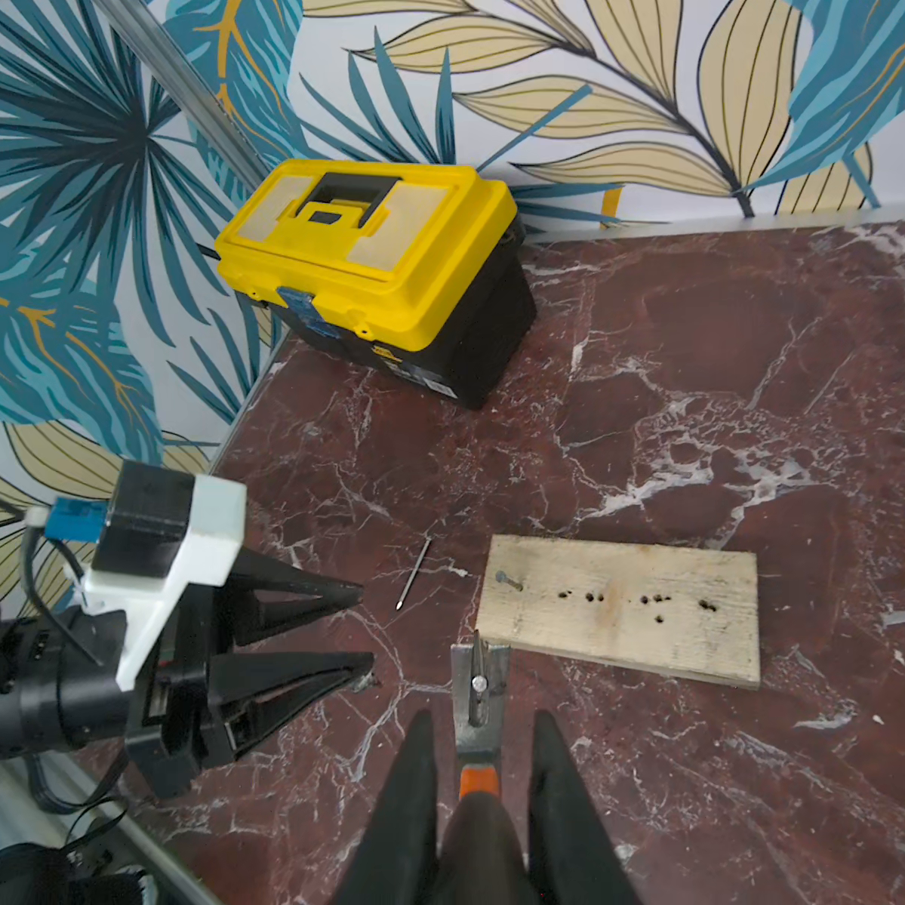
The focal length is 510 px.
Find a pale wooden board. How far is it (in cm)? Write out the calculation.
Position in the image: (700, 643)
Edges: (484, 578), (757, 621)
Apparent span = sqrt((757 - 484)^2 + (621 - 578)^2) = 276 px
Real span: about 19.9 cm
Distance from the camera = focal length * real span / apparent span = 510 * 19.9 / 276 = 36.8 cm
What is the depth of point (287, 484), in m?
0.628
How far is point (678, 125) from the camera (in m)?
0.511
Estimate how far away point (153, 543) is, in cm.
18.4
